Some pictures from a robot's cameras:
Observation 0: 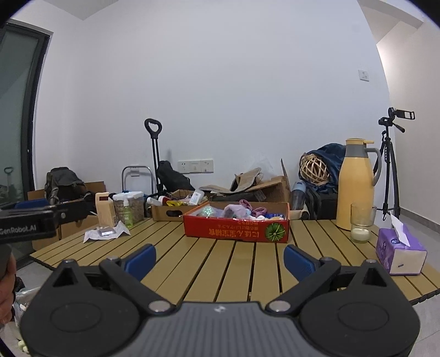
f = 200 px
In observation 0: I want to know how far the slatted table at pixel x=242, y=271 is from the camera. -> approximately 42.6 centimetres
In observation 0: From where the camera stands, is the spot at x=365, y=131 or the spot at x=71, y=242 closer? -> the spot at x=71, y=242
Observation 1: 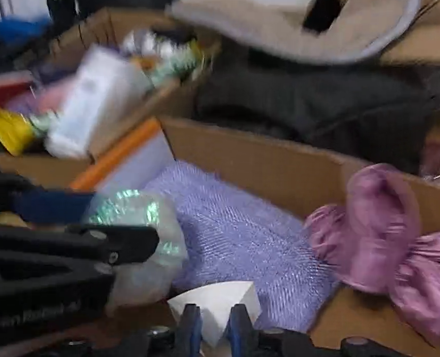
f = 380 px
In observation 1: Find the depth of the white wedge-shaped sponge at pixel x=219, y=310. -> approximately 13.6 centimetres
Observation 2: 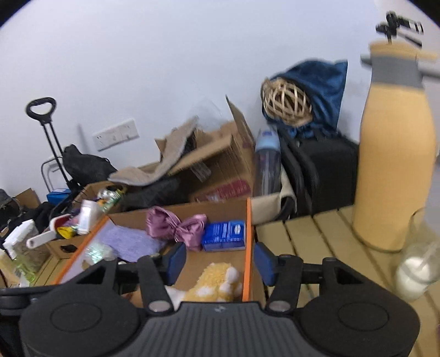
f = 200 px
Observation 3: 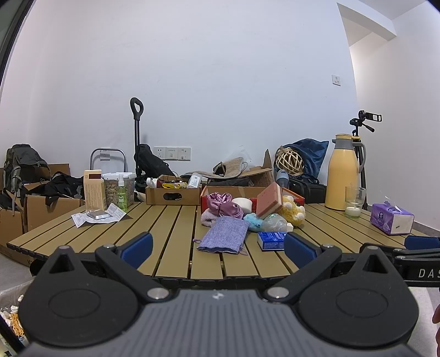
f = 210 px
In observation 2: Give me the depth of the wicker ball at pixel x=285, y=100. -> approximately 65.3 centimetres
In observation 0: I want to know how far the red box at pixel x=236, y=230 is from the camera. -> approximately 59.0 centimetres
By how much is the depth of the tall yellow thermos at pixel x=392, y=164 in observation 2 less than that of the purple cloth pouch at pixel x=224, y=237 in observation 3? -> 23.3 centimetres
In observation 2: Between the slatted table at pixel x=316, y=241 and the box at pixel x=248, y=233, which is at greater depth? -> the slatted table
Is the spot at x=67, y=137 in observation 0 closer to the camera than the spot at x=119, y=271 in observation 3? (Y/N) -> N
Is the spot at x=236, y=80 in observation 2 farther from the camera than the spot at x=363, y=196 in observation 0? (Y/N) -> Y
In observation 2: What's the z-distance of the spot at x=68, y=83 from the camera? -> approximately 70.0 centimetres
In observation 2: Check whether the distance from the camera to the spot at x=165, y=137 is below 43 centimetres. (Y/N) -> N
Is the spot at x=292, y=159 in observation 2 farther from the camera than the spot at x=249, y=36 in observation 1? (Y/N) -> Y
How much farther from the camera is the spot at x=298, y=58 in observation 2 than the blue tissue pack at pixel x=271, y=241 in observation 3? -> 27.5 centimetres
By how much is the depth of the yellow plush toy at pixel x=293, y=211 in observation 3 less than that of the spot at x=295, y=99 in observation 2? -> 9.5 centimetres
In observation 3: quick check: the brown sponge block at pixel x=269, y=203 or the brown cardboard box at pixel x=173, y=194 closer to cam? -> the brown sponge block
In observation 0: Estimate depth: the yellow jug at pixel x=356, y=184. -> approximately 55.3 centimetres
